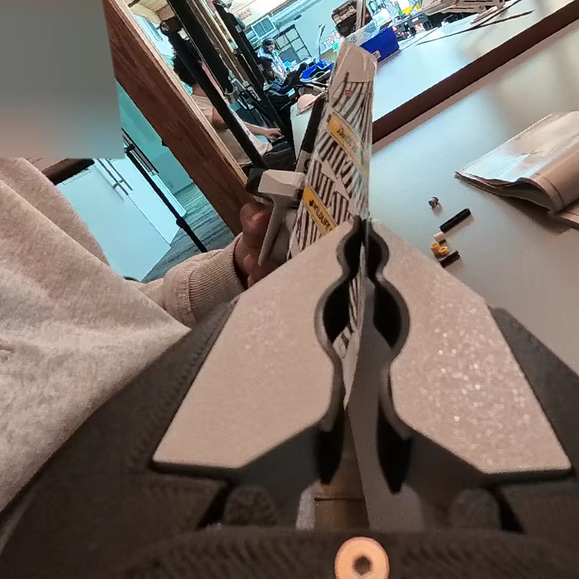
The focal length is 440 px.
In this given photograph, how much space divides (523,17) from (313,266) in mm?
1037

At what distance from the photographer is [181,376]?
8.4 cm

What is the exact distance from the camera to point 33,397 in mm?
227

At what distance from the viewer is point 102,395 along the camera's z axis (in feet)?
0.809

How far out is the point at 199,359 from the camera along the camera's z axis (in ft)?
0.284

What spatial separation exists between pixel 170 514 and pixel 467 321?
2.38 inches

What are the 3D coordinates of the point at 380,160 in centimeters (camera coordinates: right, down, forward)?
(14.5, -20.3, 66.5)

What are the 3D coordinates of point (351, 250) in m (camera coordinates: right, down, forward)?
(0.018, -0.011, 0.121)

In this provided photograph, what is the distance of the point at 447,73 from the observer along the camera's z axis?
2.564 feet

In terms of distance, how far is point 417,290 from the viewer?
96mm

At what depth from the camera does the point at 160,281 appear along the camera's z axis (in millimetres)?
446

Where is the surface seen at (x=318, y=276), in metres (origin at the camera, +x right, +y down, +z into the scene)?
(0.008, -0.003, 0.104)

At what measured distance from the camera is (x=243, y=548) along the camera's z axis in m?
0.055

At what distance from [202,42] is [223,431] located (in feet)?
2.733

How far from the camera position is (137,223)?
16.922ft
